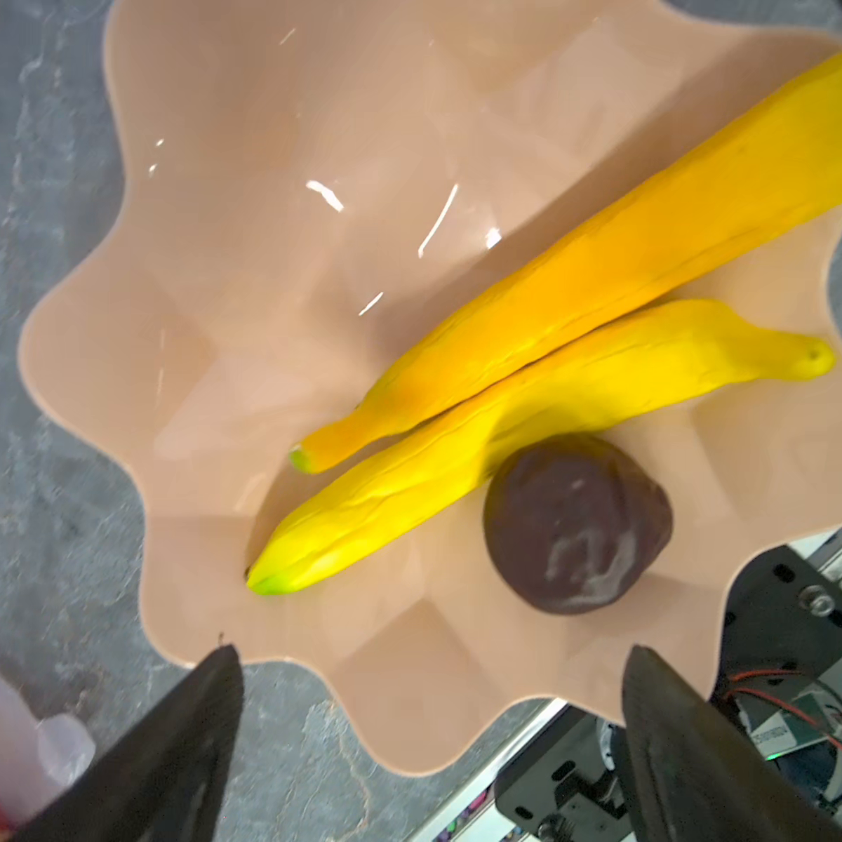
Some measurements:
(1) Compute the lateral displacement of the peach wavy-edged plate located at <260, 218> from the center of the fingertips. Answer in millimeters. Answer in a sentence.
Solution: To line the gripper up with the peach wavy-edged plate located at <260, 218>, it needs to move 56mm to the left.
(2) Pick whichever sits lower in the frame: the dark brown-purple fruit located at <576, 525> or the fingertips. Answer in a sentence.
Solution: In the frame, the fingertips appear lower than the dark brown-purple fruit located at <576, 525>.
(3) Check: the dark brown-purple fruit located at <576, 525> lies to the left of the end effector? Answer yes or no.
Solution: No.
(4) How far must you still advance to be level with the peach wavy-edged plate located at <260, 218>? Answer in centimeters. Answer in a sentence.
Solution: In the gripper's forward direction, the gap from the tips to the peach wavy-edged plate located at <260, 218> measures 11.1cm.
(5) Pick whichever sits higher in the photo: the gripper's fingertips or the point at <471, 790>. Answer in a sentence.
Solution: In the photo, the gripper's fingertips appear higher than the point at <471, 790>.
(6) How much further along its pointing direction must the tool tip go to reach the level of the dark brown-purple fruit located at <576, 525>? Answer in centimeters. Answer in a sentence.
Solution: Measured along the approach axis, the fingertips are short of the dark brown-purple fruit located at <576, 525> by 5.4cm.
